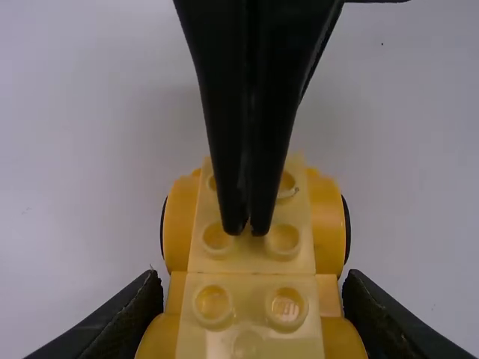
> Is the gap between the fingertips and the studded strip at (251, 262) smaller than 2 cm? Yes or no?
No
